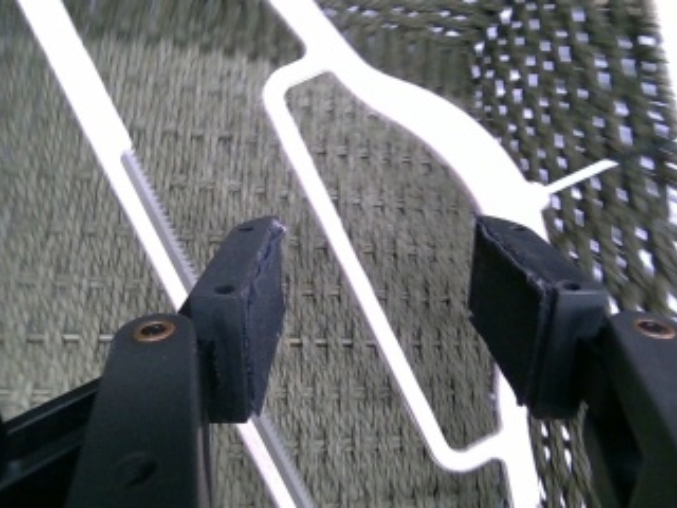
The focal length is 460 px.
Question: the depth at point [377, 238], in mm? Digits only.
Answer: 233

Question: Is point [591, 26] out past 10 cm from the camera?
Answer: yes

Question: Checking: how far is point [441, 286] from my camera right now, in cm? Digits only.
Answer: 23.5

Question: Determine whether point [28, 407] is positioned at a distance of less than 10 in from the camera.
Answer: yes

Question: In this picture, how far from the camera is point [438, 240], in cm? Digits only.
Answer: 24.2

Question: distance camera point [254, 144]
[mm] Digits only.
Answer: 228

